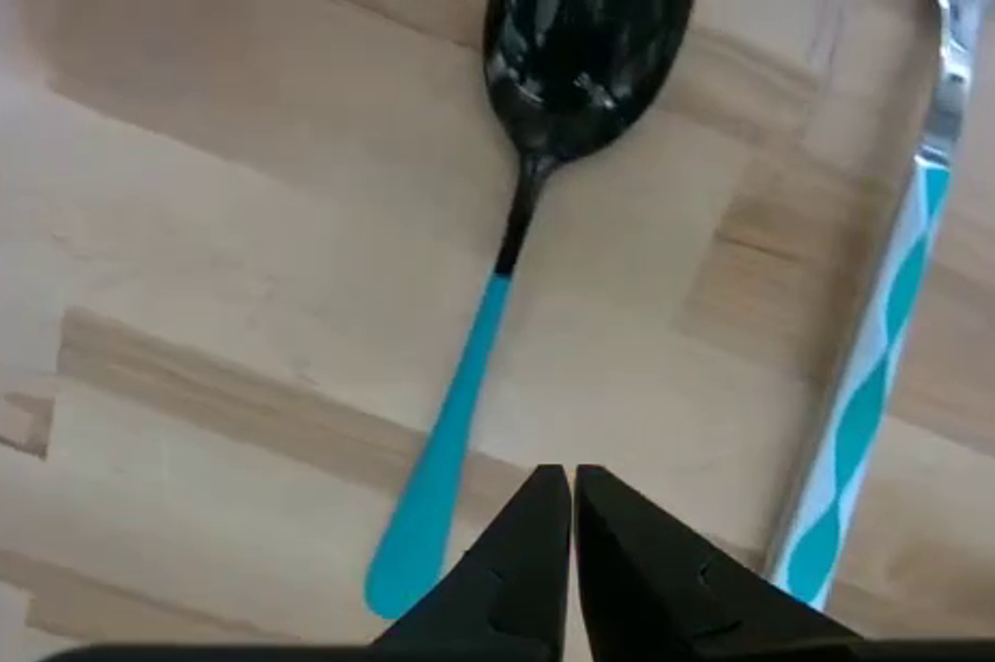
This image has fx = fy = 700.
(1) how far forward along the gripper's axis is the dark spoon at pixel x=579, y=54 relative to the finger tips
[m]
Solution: 0.04 m
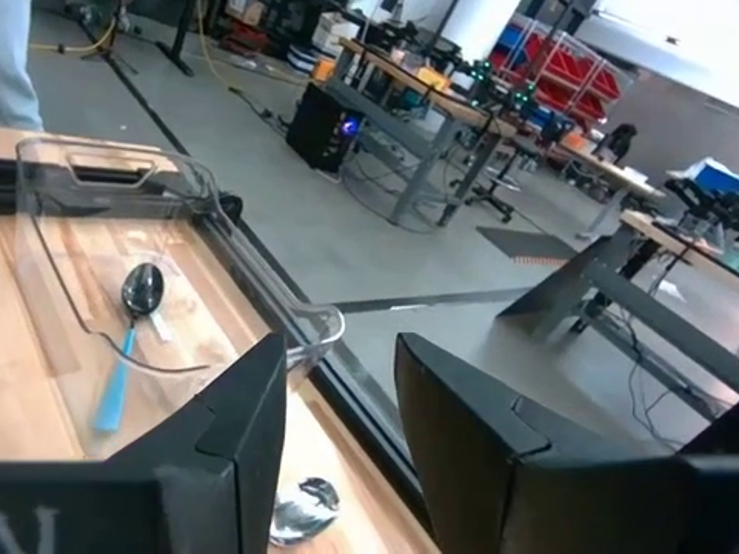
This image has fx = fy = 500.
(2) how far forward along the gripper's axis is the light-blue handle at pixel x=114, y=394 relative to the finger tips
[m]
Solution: 0.21 m
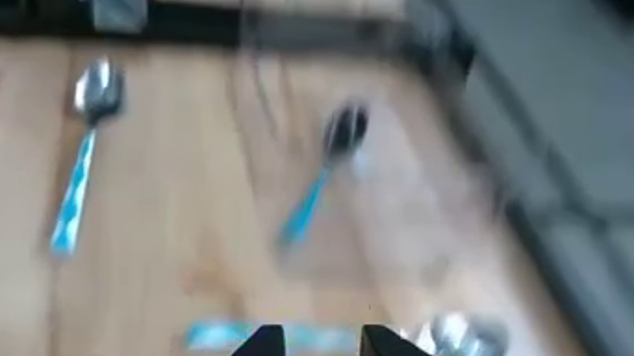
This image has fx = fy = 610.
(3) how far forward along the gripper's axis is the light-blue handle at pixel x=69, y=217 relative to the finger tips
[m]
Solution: 0.29 m
